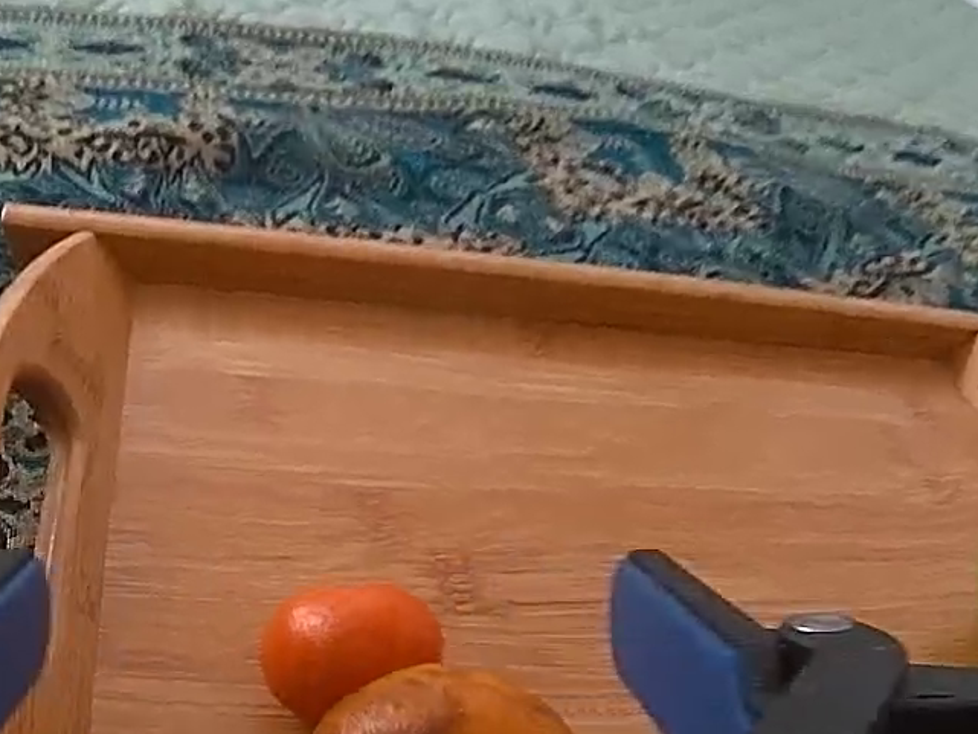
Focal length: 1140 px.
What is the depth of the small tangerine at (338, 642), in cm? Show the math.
True span ≈ 3.5 cm
Endpoints: (263, 681), (423, 600)
Span in the image = √((423 - 263)² + (681 - 600)²) = 179 px
Depth = focal length × true span / span in the image = 1140 × 3.5 / 179 = 22.3 cm
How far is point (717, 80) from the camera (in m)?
0.660
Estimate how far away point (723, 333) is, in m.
0.377
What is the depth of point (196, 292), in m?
0.350
